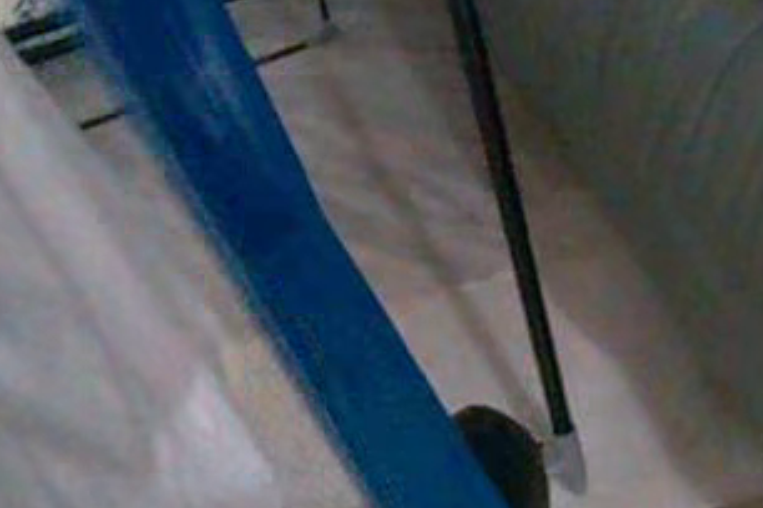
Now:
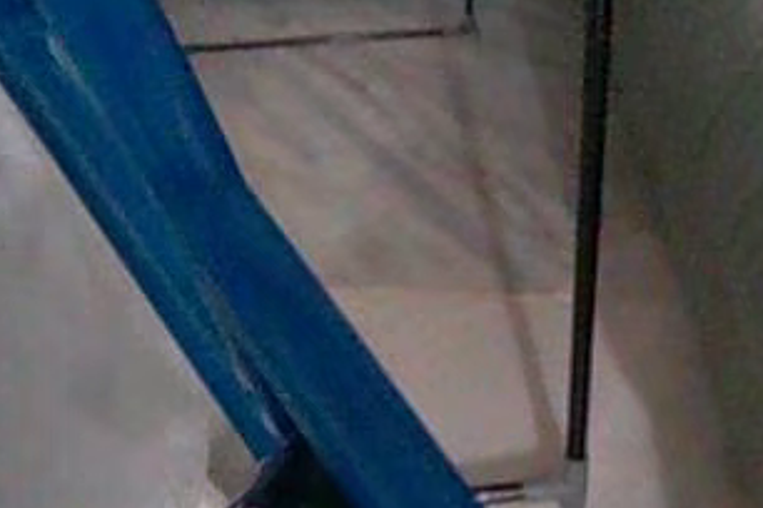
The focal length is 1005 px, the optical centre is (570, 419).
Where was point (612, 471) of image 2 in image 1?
[603, 434]
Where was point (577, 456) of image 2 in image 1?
[564, 431]
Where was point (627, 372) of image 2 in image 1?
[589, 332]
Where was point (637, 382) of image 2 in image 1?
[602, 339]
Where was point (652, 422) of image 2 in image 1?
[628, 373]
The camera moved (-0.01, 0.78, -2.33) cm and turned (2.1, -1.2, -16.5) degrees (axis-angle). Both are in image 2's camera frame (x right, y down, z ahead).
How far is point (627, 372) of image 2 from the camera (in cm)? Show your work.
Match in image 1: (589, 332)
Lens distortion: small
Without the rotation = (589, 332) rotated by (-2.1, 1.2, 16.5) degrees = (628, 380)
Disparity in y = 380 - 372 = 8 px, too small to triangulate
Depth ~ 93.1 cm
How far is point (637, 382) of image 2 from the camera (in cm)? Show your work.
Match in image 1: (602, 339)
Lens distortion: small
Without the rotation = (602, 339) rotated by (-2.1, 1.2, 16.5) degrees = (639, 391)
Disparity in y = 391 - 382 = 9 px, too small to triangulate
Depth ~ 92.8 cm
